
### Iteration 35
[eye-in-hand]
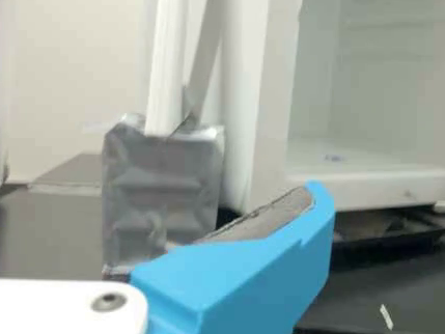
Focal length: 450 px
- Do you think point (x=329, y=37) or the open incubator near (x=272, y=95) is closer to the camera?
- Of point (x=329, y=37) and the open incubator near (x=272, y=95), the camera is closer to the open incubator near (x=272, y=95).

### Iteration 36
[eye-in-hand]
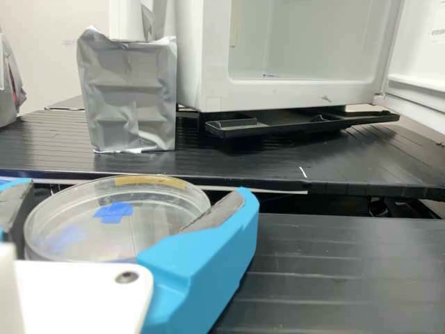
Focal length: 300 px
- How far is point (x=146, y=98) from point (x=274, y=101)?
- Measured point to point, point (x=146, y=98) and point (x=274, y=101) are 160 millimeters apart.
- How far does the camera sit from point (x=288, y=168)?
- From where the picture was taken, point (x=288, y=168) is about 295 millimeters away.

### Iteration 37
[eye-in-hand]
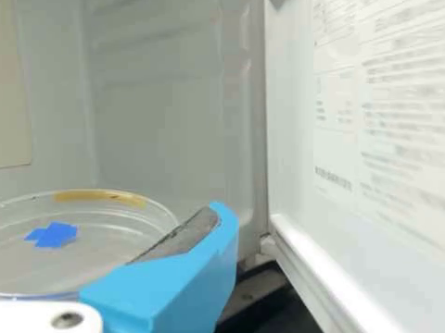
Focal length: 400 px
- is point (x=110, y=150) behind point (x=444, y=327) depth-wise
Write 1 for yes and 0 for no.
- 1
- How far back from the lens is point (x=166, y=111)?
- Point (x=166, y=111) appears at a camera distance of 423 millimeters.
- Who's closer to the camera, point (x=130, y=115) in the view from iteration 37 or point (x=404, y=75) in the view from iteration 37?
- Between point (x=130, y=115) in the view from iteration 37 and point (x=404, y=75) in the view from iteration 37, the lens is nearest to point (x=404, y=75) in the view from iteration 37.

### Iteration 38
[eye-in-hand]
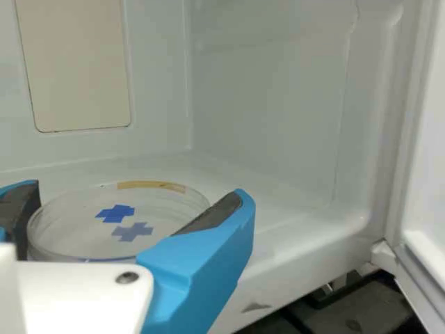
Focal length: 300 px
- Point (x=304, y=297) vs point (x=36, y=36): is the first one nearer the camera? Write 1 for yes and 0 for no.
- 1
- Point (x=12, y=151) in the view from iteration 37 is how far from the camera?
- The camera is separated from point (x=12, y=151) in the view from iteration 37 by 459 millimeters.

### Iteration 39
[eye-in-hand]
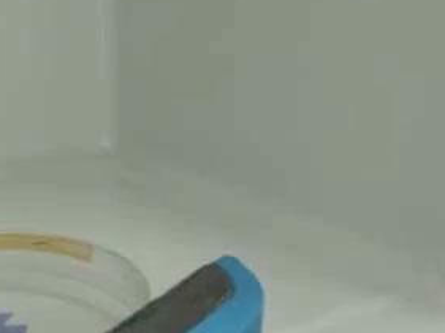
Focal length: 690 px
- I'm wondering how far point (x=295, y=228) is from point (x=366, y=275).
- Straight-line distance, point (x=366, y=275) to point (x=295, y=228): 47 millimeters.
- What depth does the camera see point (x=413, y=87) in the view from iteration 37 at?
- The distance between the lens and point (x=413, y=87) in the view from iteration 37 is 140 millimeters.
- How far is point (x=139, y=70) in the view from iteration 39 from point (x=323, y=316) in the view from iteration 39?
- Point (x=139, y=70) in the view from iteration 39 and point (x=323, y=316) in the view from iteration 39 sit about 208 millimeters from each other.
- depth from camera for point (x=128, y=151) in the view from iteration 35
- The camera depth at point (x=128, y=151) in the view from iteration 35 is 360 millimeters.
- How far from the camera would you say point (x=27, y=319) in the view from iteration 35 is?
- Relative to the camera, point (x=27, y=319) in the view from iteration 35 sits at a depth of 66 millimeters.
